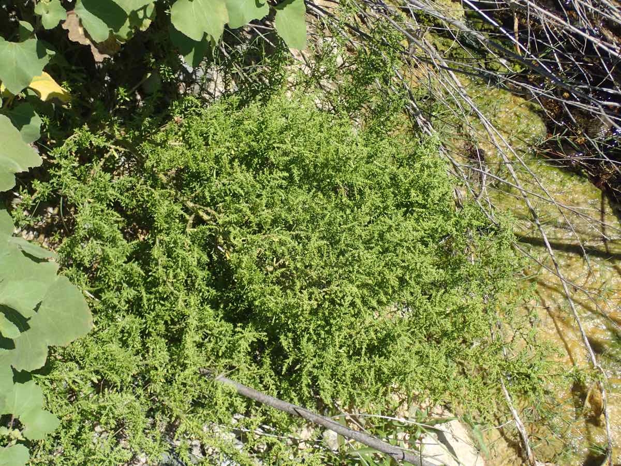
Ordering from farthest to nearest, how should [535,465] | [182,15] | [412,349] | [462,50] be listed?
[462,50] > [535,465] > [412,349] > [182,15]

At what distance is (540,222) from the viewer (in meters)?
3.60

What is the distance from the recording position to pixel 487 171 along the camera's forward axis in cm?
335

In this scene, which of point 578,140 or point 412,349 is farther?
point 578,140

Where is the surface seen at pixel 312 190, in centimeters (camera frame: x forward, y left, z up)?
(236, -1, 18)

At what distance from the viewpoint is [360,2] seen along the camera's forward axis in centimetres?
317

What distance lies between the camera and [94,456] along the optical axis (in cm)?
206

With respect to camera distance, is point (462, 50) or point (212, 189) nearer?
point (212, 189)

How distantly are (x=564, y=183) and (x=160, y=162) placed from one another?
2.89 metres

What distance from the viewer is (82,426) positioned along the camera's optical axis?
2.23 meters

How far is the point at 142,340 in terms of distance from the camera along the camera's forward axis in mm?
2344

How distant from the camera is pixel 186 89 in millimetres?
2799

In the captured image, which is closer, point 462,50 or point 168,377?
point 168,377

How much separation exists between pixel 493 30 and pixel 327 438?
3206 millimetres

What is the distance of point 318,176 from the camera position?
8.06 feet

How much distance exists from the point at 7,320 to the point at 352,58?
7.00ft

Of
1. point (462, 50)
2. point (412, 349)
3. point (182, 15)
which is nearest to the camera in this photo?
point (182, 15)

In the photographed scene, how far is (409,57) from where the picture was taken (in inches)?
123

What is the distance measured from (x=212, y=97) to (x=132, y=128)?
526mm

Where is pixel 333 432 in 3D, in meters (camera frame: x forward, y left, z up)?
(2.77, -0.12, -1.01)

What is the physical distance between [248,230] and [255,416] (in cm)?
84

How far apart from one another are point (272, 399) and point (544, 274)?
85.6 inches

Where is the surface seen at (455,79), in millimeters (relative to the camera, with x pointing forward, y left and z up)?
(3188, -846, 897)
